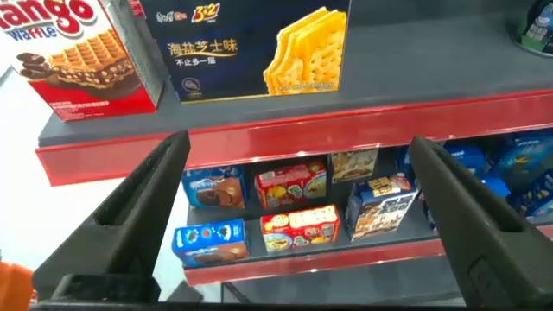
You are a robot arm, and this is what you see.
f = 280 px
Can you see whether pixel (276,61) or pixel (126,208) is farther from the camera? Tell me briefly. Answer: Comparing pixel (276,61) with pixel (126,208), the object at greater depth is pixel (276,61).
Can you see whether pixel (253,195) or pixel (178,46) is farther from the camera? Tell me briefly. Answer: Comparing pixel (253,195) with pixel (178,46), the object at greater depth is pixel (253,195).
Can you see whether pixel (277,190) or pixel (185,247) is farther from the camera? Tell me briefly. Answer: Comparing pixel (277,190) with pixel (185,247), the object at greater depth is pixel (277,190).
How far from the camera would you say pixel (353,171) is in cm? Tell me briefly. Answer: In this image, the depth of pixel (353,171) is roughly 64.3 centimeters.
Could you work out the distance between pixel (126,208) and pixel (276,61) in cm? Tell me briefly. Answer: The distance from pixel (126,208) to pixel (276,61) is 19.8 centimeters.
How far would I have to move to get from pixel (178,46) to pixel (253,195) in a straight line in cm? Tell me briefly. Answer: In the real scene, pixel (178,46) and pixel (253,195) are separated by 45.8 centimeters, point to point.
